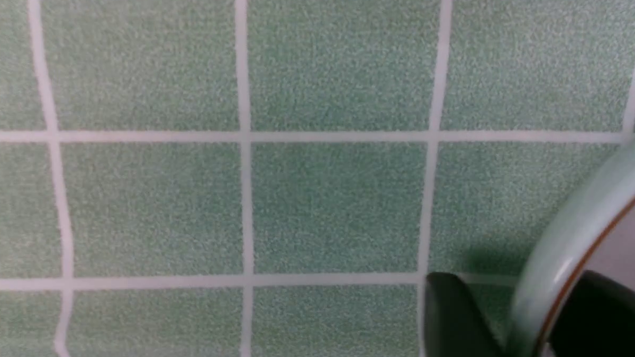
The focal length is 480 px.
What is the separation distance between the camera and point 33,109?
0.116 m

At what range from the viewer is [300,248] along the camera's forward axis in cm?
12.6

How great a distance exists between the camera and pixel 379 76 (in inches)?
4.53

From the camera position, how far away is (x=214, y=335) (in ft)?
0.436

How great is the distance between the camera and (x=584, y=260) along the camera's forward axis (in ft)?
0.353

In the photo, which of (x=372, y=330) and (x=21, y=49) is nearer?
(x=21, y=49)

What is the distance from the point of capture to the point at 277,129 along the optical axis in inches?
4.65

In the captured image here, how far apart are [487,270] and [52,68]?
120 mm

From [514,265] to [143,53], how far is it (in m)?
0.108

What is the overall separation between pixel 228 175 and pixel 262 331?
4.6 cm

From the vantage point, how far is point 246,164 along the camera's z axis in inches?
4.74

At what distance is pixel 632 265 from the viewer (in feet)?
0.388

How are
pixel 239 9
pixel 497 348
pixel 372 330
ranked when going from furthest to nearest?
pixel 372 330
pixel 239 9
pixel 497 348

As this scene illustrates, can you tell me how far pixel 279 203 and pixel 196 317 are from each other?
1.59 inches

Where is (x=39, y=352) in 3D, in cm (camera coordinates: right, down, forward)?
(-7.7, 4.8, 13.3)

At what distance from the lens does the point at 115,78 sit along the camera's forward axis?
0.115m

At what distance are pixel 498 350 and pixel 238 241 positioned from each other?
68mm

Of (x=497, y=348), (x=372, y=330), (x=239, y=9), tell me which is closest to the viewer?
(x=497, y=348)

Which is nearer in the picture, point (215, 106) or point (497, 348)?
point (497, 348)

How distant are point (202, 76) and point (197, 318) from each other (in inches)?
2.57

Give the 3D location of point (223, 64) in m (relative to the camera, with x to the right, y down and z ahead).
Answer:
(-0.022, -0.027, 0.114)

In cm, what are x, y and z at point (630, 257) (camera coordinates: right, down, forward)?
(7.7, 2.0, 11.7)

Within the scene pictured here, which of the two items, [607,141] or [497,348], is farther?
[607,141]
